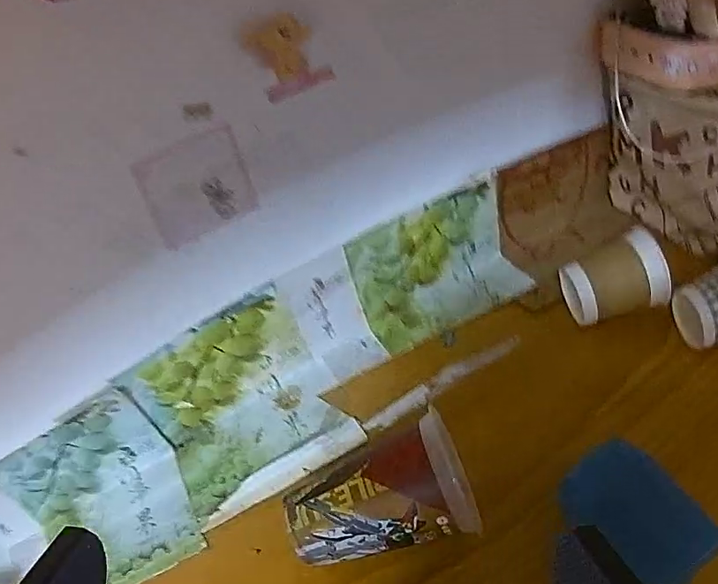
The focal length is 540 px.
1. Which has more distance from the camera: the brown paper cup near 616,276 or the blue cup near 643,511?
The brown paper cup
2. Distance from the brown paper cup near 616,276 to the blue cup near 643,511? [centimetres]
20.7 cm
3. How far does the camera sit from the patterned bag near 696,166? [centimetres]
42.0 cm
4. Tell me the distance between the camera and the surface at 678,104. [centimetres]
40.1 cm
5. Find the distance between the surface at 164,241 and the camera. [centimetres]
36.3 cm
6. Depth reading at the surface at 526,348? [centimetres]
44.5 cm
7. Give me the direct distance from the surface at 526,348 to the patterned bag near 696,166. [centimetres]
23.8 cm
8. If you stretched a string from the surface at 426,147 straight to the surface at 465,373, how long would it be? [centimetres]
18.7 cm
